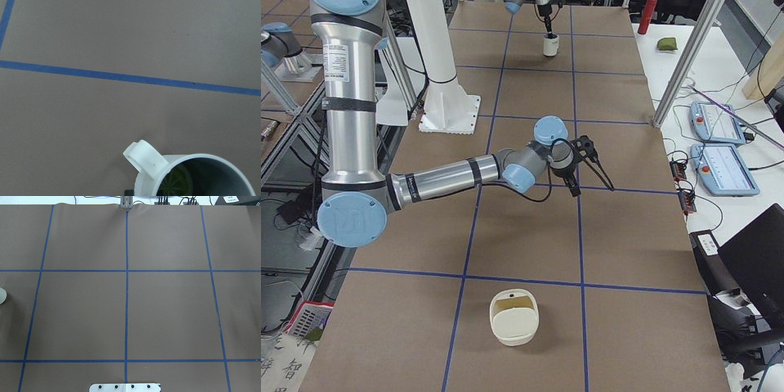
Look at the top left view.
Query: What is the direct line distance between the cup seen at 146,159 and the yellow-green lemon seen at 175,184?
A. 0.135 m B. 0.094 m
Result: B. 0.094 m
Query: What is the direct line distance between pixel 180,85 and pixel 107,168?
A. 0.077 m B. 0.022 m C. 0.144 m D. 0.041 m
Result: C. 0.144 m
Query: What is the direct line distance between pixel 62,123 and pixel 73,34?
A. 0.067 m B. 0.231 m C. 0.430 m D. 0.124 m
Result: D. 0.124 m
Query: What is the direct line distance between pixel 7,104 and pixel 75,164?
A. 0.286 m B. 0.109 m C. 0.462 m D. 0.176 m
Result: B. 0.109 m
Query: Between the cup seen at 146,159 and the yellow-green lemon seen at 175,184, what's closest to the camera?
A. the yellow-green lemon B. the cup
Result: B. the cup
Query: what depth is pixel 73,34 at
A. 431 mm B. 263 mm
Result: B. 263 mm
